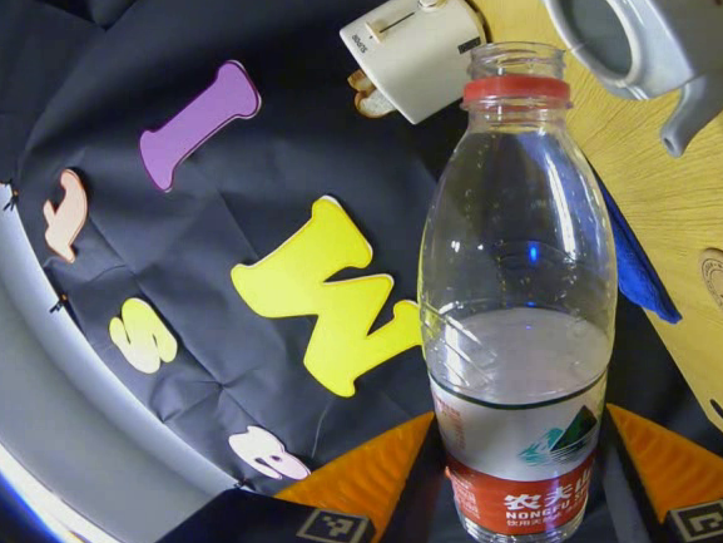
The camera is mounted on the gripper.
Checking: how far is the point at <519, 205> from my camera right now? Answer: Depth: 0.086 metres.
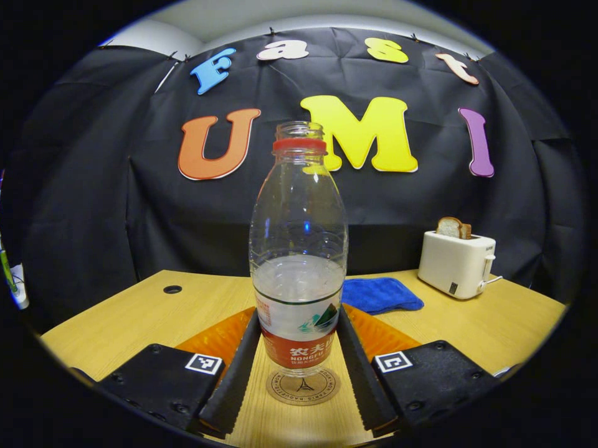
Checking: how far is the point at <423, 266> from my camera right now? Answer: Depth: 0.437 metres.
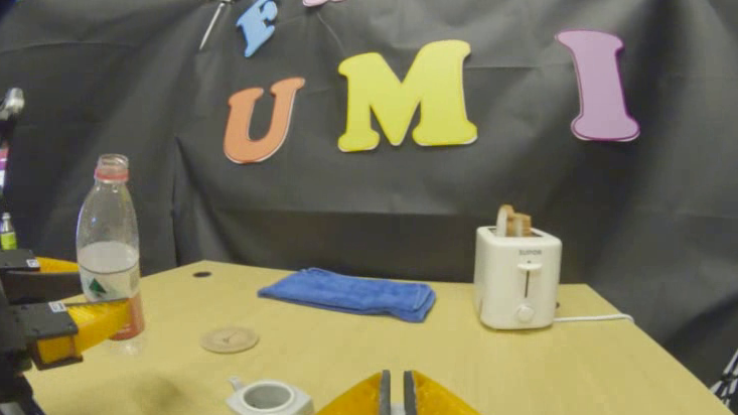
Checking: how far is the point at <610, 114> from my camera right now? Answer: Depth: 0.472 metres.
